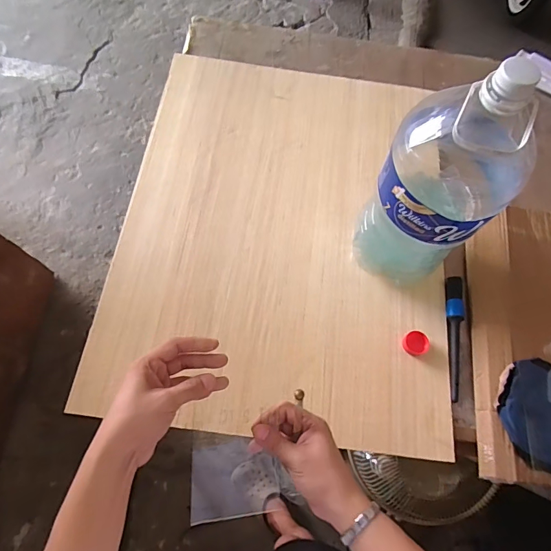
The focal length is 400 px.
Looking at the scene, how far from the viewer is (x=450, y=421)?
63.9 centimetres

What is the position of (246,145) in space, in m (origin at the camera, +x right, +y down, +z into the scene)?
(-0.059, -0.269, 0.823)

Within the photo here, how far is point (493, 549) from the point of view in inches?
47.08

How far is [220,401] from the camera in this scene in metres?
0.633

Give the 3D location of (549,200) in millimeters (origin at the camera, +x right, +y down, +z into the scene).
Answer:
(594, -162, 866)

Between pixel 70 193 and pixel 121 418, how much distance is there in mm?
1488

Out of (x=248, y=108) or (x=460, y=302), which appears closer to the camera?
(x=460, y=302)

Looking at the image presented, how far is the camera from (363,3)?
2215 mm

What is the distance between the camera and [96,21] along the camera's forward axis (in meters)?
2.025

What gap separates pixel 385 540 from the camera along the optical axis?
39.1cm

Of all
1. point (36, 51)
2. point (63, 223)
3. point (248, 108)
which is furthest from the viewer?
point (36, 51)

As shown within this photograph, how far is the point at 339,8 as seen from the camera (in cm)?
218.5

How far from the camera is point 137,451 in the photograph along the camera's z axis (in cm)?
36.9

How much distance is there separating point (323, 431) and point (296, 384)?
20.3 centimetres

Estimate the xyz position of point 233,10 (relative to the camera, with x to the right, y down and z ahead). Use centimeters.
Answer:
(-22.2, -141.2, 212.9)

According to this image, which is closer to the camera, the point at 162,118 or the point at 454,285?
the point at 454,285

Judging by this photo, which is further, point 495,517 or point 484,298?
point 495,517

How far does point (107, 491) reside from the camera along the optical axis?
1.119ft

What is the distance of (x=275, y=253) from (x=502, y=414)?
45.3 cm

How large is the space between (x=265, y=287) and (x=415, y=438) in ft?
1.127

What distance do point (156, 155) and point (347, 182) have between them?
15.35 inches

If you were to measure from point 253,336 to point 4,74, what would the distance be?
194.4 cm

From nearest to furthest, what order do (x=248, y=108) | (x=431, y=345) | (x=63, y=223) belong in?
(x=431, y=345) → (x=248, y=108) → (x=63, y=223)
